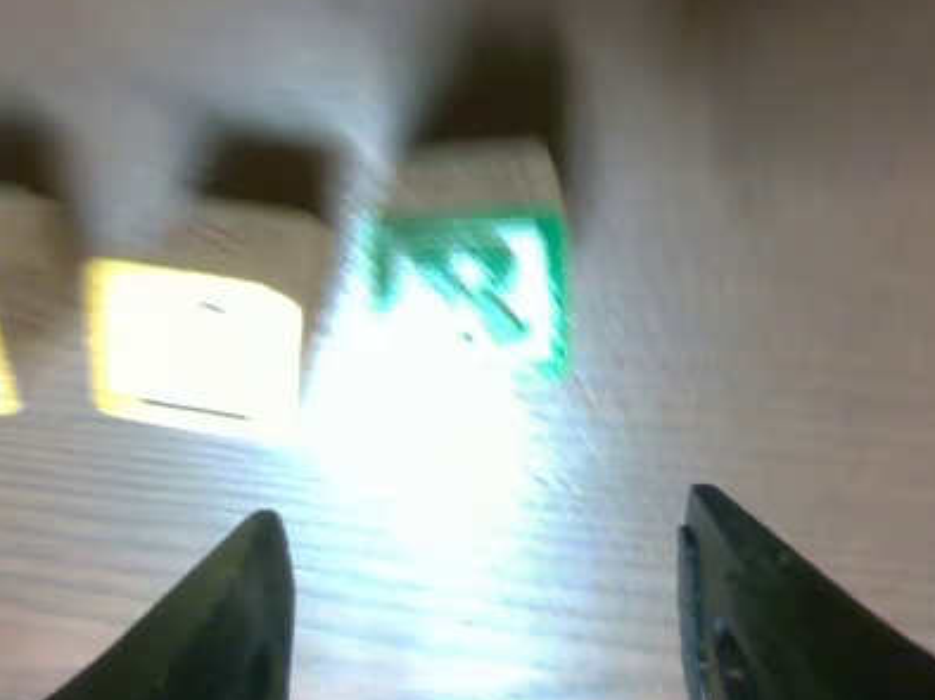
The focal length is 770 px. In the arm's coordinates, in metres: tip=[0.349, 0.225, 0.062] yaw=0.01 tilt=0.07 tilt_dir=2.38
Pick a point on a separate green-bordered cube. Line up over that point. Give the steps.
Separate green-bordered cube: pixel (468, 269)
Where the gripper would land: (481, 329)
Gap right in the image ~ -0.002 m
Gap up in the image ~ 0.025 m
Image right, in the arm's axes = (cos(yaw), sin(yaw)) = (cos(0.01), sin(0.01)) = (1.000, 0.010)
Image up, in the arm's axes = (-sin(yaw), cos(yaw)) = (-0.010, 1.000)
Move = gap right * image right + gap up * image up = -0.002 * (1.000, 0.010) + 0.025 * (-0.010, 1.000) = (-0.002, 0.025) m
Target = tip + move = (0.349, 0.225) + (-0.002, 0.025) = (0.347, 0.250) m
Distance to move = sqrt((-0.002)**2 + 0.025**2) = 0.025 m
Lined up to begin with (within 0.02 m)? 0.025 >= 0.02, so no
